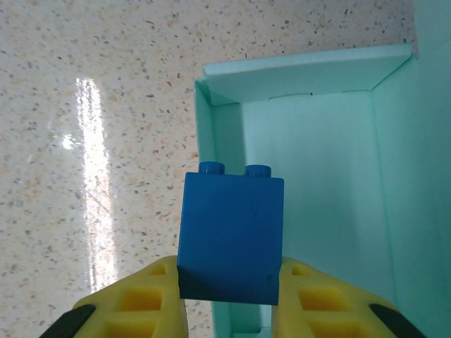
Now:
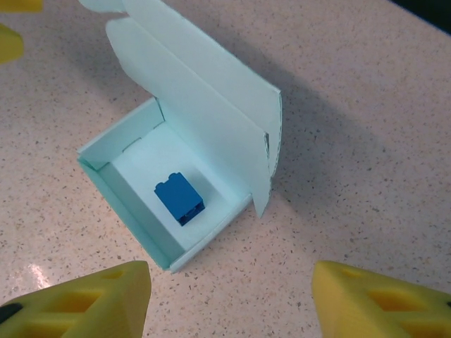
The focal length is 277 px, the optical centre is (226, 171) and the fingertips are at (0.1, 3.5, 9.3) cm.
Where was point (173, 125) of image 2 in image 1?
[376, 101]
